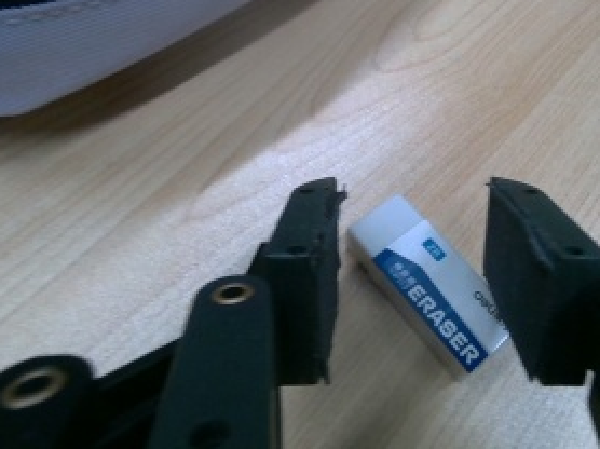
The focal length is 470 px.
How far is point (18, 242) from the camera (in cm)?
11.4
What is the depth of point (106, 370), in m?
0.101
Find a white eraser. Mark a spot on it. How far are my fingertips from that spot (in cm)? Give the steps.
Where the fingertips would meet: pixel (406, 221), depth ~ 11.4 cm
White eraser: pixel (419, 270), depth ~ 11.0 cm
Forward = object depth - fingertip depth = 11.0 - 11.4 = -0.4 cm
Right of the fingertips ~ 0.3 cm
Down from the fingertips ~ 1.1 cm
Total distance = sqrt(forward**2 + right**2 + down**2) = sqrt((-0.4)**2 + 0.3**2 + 1.1**2) = 1.2 cm
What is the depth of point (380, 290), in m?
0.116
